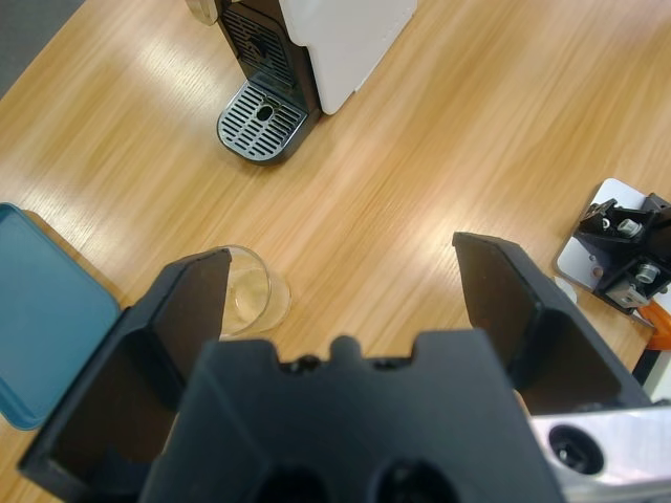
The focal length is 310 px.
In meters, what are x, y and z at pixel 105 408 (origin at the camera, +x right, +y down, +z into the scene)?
(-0.050, 0.029, 0.064)

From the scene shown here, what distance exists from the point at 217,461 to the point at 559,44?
486 mm

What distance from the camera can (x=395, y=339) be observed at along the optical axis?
30.4 cm

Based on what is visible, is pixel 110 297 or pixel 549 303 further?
pixel 110 297

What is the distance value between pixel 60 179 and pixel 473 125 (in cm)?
48.3

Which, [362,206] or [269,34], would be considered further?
[362,206]

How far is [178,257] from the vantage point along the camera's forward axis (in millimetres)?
337

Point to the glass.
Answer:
(252,302)

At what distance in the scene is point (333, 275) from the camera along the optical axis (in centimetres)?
32.0

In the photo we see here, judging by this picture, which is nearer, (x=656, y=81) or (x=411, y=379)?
(x=411, y=379)

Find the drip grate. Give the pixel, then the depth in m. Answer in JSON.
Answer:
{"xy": [262, 121], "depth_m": 0.327}

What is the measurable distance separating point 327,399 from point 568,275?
0.326m

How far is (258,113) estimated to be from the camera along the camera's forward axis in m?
0.330

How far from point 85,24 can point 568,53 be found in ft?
2.011

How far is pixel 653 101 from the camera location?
32.0 cm

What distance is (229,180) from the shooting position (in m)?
0.348

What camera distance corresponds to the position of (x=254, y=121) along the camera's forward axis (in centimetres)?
32.9

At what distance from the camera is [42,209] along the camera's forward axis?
0.363m

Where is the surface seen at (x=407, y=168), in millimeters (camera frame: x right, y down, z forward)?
(69, -111, 332)
